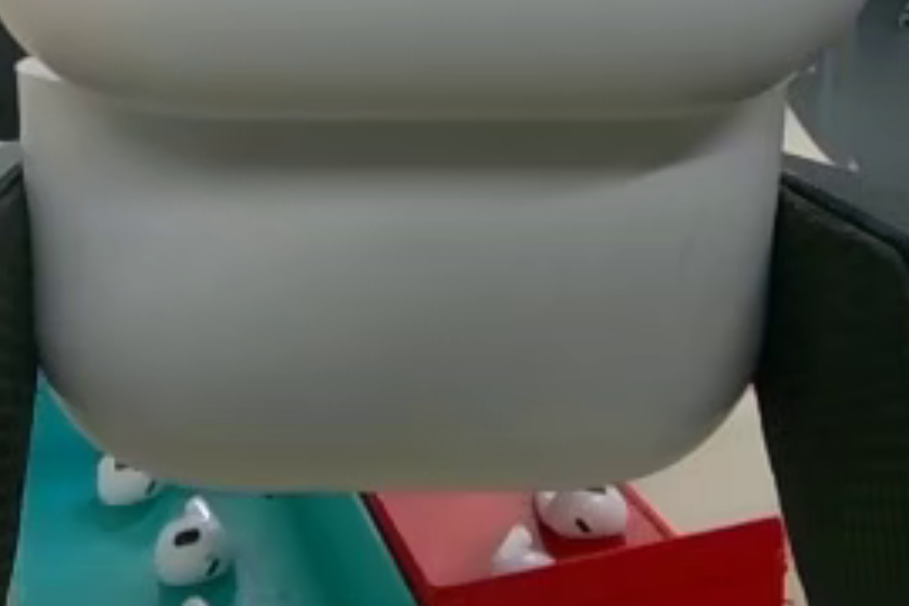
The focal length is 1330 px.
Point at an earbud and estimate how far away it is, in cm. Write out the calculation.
Position in the image: (607, 520)
Endpoints: (536, 511), (627, 511)
Span in pixels = 627 − 536 = 91 px
Physical span ≈ 2.2 cm
Distance from the camera = focal length × physical span ÷ span in pixels = 1330 × 2.2 ÷ 91 = 32.2 cm
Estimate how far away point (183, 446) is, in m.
0.087
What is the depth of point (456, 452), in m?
0.086
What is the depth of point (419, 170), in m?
0.082
